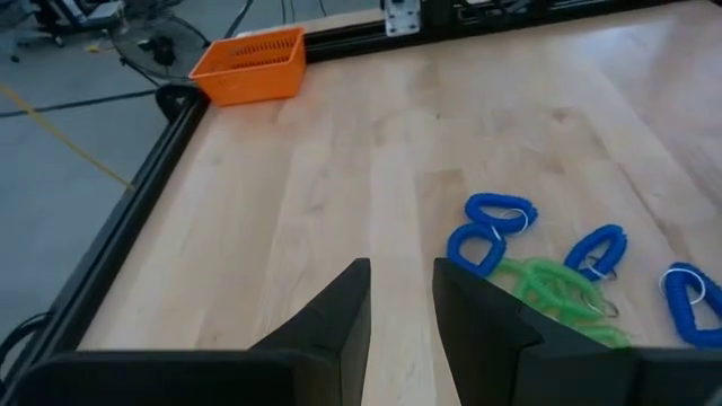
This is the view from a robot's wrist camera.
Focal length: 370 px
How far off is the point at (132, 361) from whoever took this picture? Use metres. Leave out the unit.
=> 0.035
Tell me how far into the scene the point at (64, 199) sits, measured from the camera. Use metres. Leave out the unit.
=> 1.939
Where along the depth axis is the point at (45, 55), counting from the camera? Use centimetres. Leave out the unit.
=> 355.1
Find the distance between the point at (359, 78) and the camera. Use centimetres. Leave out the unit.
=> 52.6
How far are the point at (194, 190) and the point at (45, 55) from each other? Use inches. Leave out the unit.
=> 178.1
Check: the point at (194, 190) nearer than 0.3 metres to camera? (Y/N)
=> N
